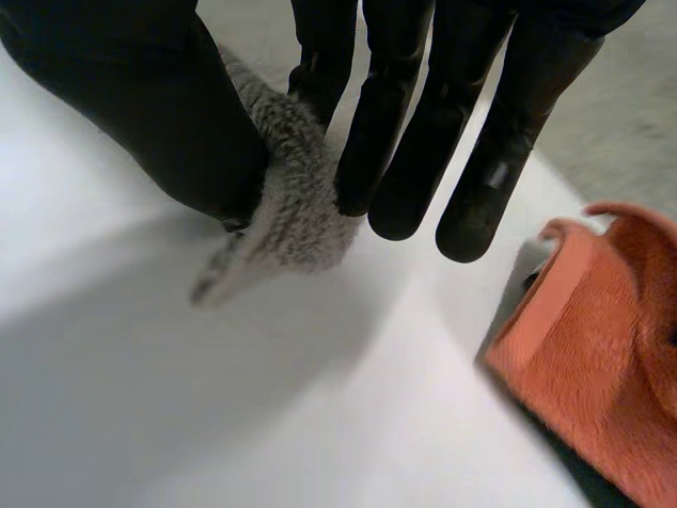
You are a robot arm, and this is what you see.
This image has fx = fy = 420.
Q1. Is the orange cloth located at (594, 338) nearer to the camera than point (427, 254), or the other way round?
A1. the orange cloth located at (594, 338)

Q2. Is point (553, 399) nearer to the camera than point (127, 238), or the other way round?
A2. point (127, 238)

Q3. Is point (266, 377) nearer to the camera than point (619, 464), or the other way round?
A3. point (266, 377)

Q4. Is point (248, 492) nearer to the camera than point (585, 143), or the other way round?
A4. point (248, 492)

